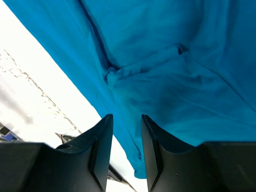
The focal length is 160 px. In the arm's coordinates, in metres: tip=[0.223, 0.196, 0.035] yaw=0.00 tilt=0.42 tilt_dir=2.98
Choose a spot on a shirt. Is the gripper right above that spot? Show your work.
Shirt: pixel (168, 68)
Spot straight below the gripper: (134, 103)
Gap right in the picture ≈ 0.026 m
Gap up in the picture ≈ 0.047 m
Picture right, in the arm's axes = (cos(yaw), sin(yaw)) = (cos(0.00), sin(0.00)) = (1.000, 0.000)
Picture up, in the arm's axes = (-sin(yaw), cos(yaw)) = (0.000, 1.000)
Move = gap right × picture right + gap up × picture up = 0.026 × (1.000, 0.000) + 0.047 × (0.000, 1.000) = (0.026, 0.047) m
Goal = tip + move = (0.223, 0.196) + (0.026, 0.047) = (0.249, 0.243) m
Distance to move = √(0.026² + 0.047²) = 0.054 m
Lined up (within 0.02 m)? 0.054 ≥ 0.02, so no
